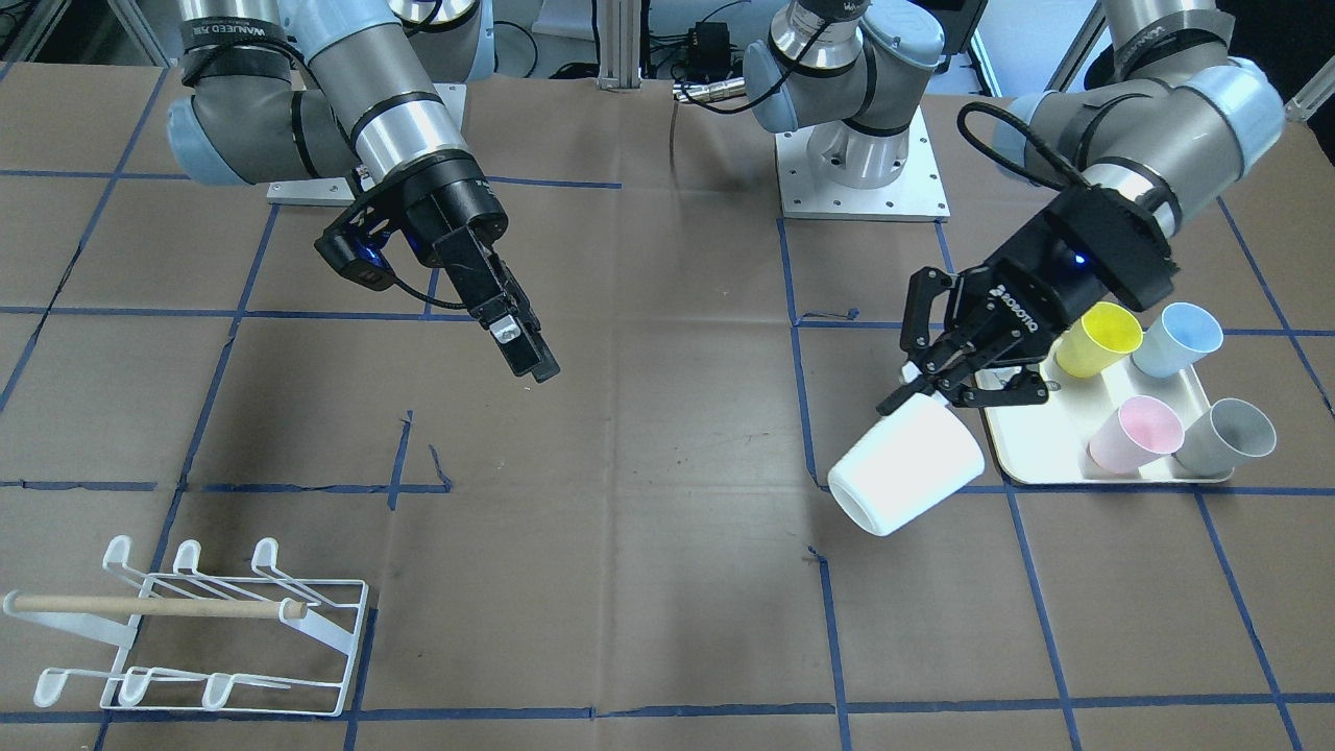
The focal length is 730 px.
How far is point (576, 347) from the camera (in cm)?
94.8
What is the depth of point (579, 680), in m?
0.74
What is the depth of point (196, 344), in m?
0.92
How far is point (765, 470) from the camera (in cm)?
87.4
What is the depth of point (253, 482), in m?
0.84
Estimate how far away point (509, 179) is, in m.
1.09
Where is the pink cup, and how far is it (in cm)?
(1149, 432), 87.4 cm
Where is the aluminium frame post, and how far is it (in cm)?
(620, 20), 108.8 cm
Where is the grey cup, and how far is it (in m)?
(1230, 432), 0.882 m
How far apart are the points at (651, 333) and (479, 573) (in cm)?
36.8
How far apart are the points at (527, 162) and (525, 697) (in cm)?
75.3
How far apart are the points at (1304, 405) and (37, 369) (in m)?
1.62
